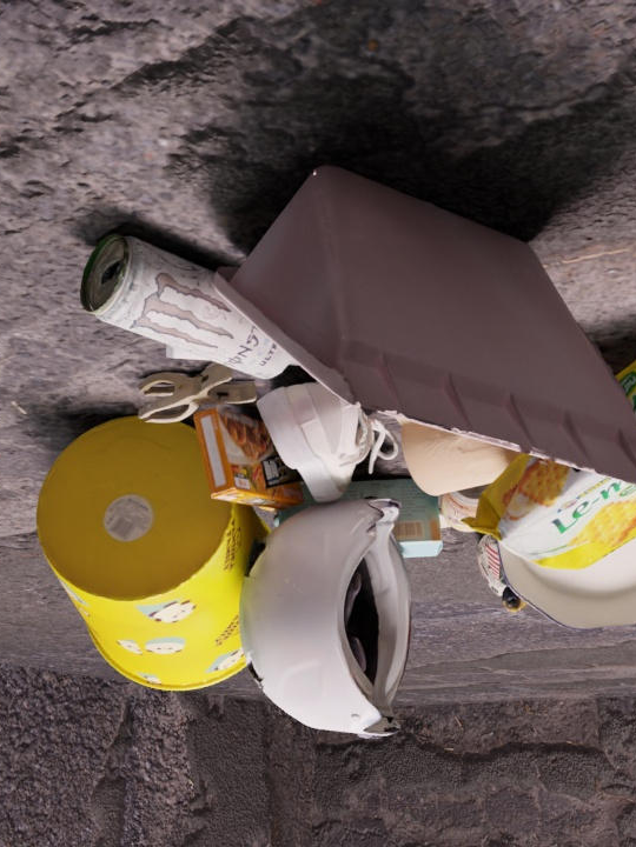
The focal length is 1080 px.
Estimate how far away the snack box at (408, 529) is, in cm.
116.4
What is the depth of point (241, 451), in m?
0.95
